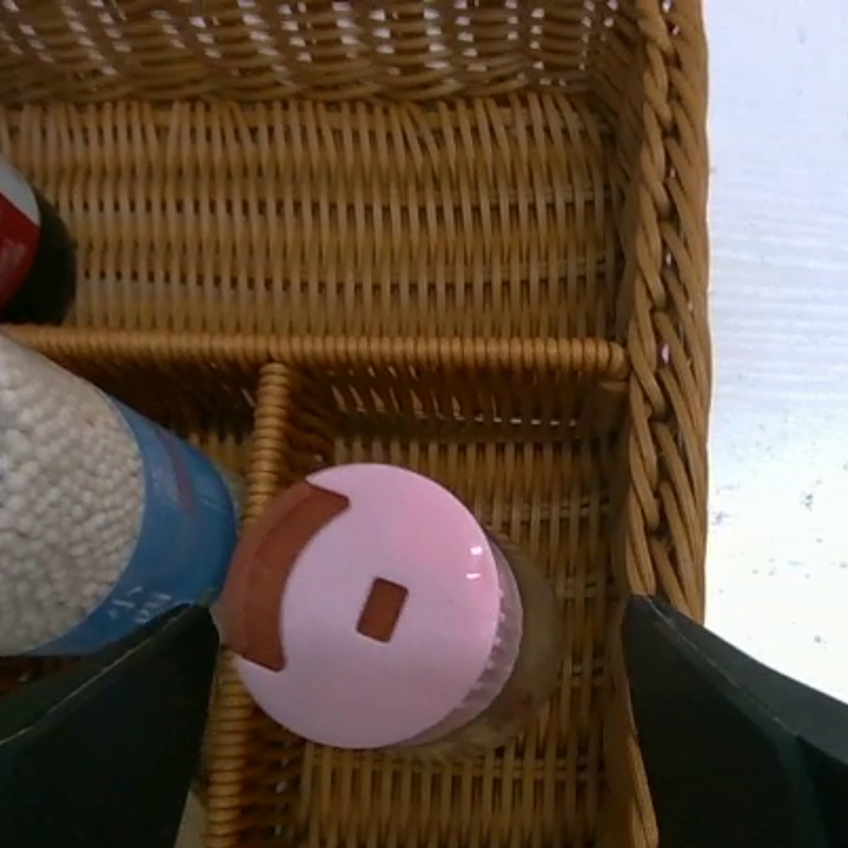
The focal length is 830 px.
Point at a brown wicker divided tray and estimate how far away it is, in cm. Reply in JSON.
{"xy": [395, 233], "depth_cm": 26.4}
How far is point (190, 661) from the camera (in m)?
0.136
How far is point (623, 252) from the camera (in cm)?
22.8
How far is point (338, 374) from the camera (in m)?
0.213
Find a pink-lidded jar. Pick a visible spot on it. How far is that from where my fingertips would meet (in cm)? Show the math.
Where the fingertips would meet: pixel (416, 621), depth ≈ 14.9 cm
Pink-lidded jar: pixel (382, 627), depth ≈ 13.3 cm
Ahead = object depth − fingertip depth = 13.3 − 14.9 = -1.6 cm
Right of the fingertips ≈ -0.5 cm
Down from the fingertips ≈ -0.1 cm
Distance = √(ahead² + right² + down²) = √((-1.6)² + (-0.5)² + (-0.1)²) = 1.7 cm
